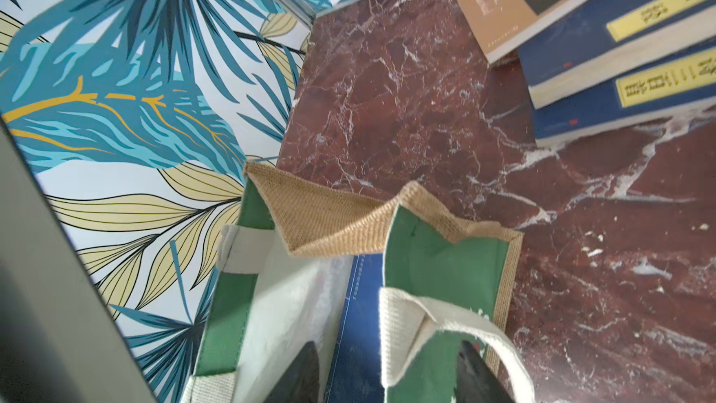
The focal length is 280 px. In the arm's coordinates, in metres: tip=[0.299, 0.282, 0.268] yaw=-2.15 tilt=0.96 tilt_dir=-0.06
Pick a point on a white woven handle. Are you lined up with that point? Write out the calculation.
White woven handle: pixel (414, 318)
Spot straight below the gripper: (524, 317)
Gap right in the image ≈ -0.008 m
Gap up in the image ≈ 0.009 m
Image right, in the arm's axes = (cos(yaw), sin(yaw)) = (cos(-2.15), sin(-2.15)) = (-0.547, -0.837)
Image up, in the arm's axes = (-sin(yaw), cos(yaw)) = (0.837, -0.547)
Move = gap right · image right + gap up · image up = -0.008 · (-0.547, -0.837) + 0.009 · (0.837, -0.547) = (0.012, 0.002) m
New position = tip + move = (0.299, 0.282) + (0.012, 0.002) = (0.311, 0.284) m
Distance to move = √(0.012² + 0.002²) = 0.012 m
Lined up (within 0.02 m)? 0.012 < 0.02, so yes
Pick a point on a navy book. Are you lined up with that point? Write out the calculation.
Navy book: pixel (680, 0)
Spot straight below the gripper: (524, 317)
Gap right in the image ≈ 0.169 m
Gap up in the image ≈ 0.251 m
Image right, in the arm's axes = (cos(yaw), sin(yaw)) = (cos(-2.15), sin(-2.15)) = (-0.547, -0.837)
Image up, in the arm's axes = (-sin(yaw), cos(yaw)) = (0.837, -0.547)
Move = gap right · image right + gap up · image up = 0.169 · (-0.547, -0.837) + 0.251 · (0.837, -0.547) = (0.118, -0.279) m
New position = tip + move = (0.299, 0.282) + (0.118, -0.279) = (0.417, 0.003) m
Distance to move = √(0.118² + (-0.279)²) = 0.303 m
Lined up (within 0.02 m)? 0.303 ≥ 0.02, so no
